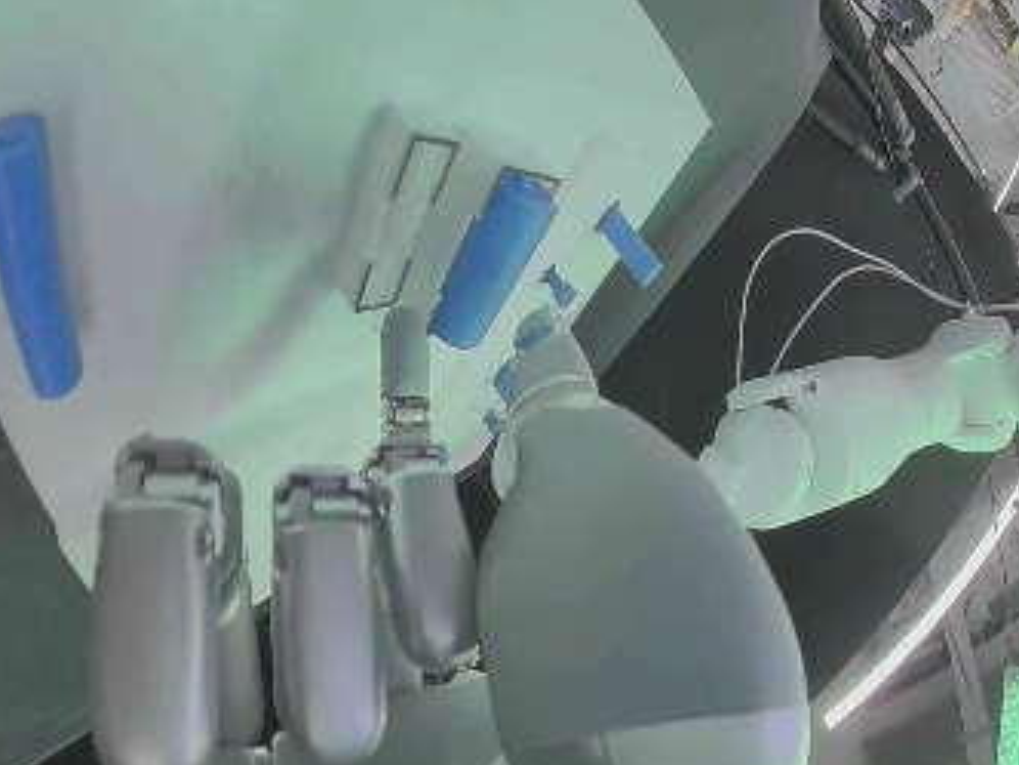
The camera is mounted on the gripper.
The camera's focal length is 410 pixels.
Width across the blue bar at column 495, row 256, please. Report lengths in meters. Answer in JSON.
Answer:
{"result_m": 0.021}
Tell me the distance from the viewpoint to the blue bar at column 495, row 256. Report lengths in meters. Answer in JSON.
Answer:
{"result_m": 0.141}
